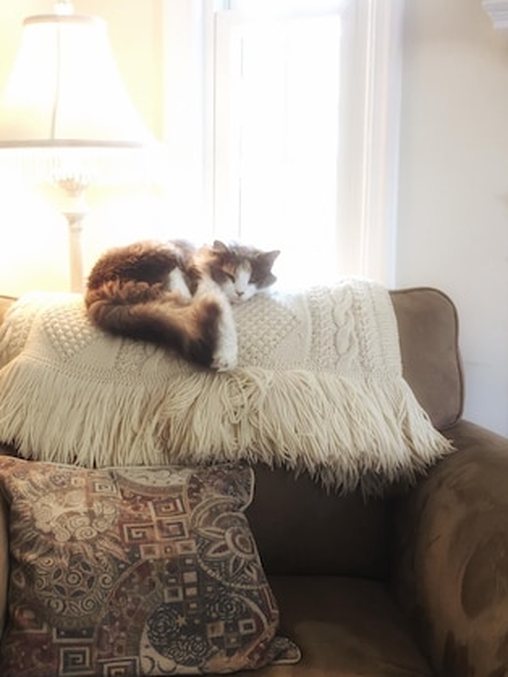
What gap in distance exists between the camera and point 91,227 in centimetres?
210

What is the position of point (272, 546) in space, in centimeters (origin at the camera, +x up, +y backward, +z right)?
(-39, -148, 3)

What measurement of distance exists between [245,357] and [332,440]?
230mm

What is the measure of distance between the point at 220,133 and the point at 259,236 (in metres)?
0.29

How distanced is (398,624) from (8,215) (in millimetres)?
1343

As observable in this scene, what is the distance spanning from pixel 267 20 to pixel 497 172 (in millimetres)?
701

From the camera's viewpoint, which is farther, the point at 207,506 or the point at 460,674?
the point at 207,506

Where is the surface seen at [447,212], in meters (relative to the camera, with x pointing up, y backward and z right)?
(0.30, -1.85, 0.45)

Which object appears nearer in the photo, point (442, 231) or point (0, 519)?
point (0, 519)

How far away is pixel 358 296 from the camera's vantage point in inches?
62.9

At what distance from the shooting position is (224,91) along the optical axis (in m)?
2.03

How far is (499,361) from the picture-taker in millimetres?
1855

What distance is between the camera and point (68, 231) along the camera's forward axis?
6.46 ft

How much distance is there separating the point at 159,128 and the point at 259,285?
2.22 ft

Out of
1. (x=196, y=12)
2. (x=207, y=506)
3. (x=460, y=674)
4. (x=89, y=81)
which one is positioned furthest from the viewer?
(x=196, y=12)

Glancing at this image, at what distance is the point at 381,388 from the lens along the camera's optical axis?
1498mm

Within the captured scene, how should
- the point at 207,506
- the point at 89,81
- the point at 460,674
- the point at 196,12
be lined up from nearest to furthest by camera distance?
the point at 460,674 < the point at 207,506 < the point at 89,81 < the point at 196,12

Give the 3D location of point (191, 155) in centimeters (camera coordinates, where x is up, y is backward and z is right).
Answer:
(48, -202, -16)

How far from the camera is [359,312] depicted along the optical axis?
1.57 m

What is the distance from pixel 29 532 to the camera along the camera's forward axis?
122 centimetres

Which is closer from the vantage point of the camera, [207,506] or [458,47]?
[207,506]

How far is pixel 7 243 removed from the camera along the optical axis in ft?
6.48

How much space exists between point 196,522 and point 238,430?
20 centimetres
